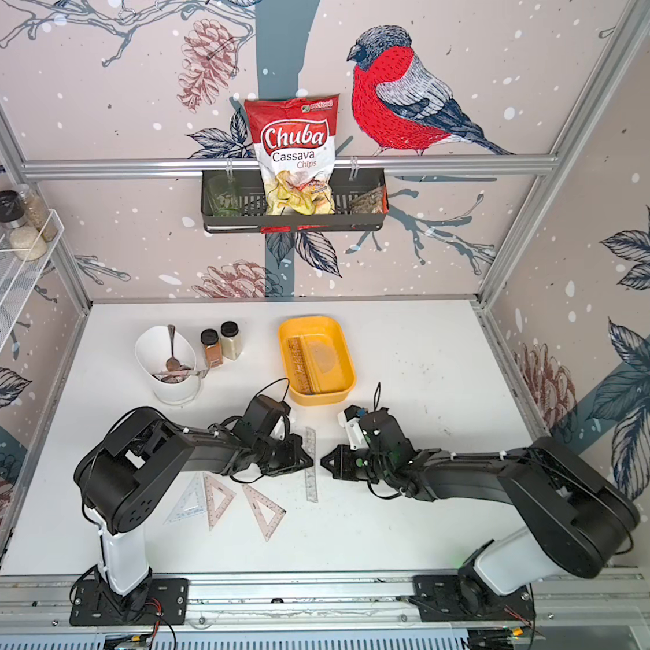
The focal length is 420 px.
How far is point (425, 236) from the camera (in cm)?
114.7
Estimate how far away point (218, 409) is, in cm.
99.7
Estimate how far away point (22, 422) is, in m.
0.995
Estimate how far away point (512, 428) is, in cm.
98.4
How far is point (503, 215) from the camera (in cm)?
109.8
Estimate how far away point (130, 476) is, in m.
0.498
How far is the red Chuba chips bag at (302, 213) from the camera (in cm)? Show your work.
Edge pixels: (269, 216), (335, 210)
Real size ≈ 14.3 cm
Size in pixels = √((335 − 269)² + (216 − 210)²) = 66 px
Distance from the camera = focal length × real size ÷ size in pixels = 420 × 14.3 ÷ 66 = 91.0 cm
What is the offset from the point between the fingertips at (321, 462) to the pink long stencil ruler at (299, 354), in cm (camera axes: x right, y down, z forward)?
-3.3, -22.4, 18.7
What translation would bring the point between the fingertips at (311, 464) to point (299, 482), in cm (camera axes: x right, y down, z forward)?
-2.6, 3.4, -1.3
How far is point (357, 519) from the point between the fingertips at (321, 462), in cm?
12.9
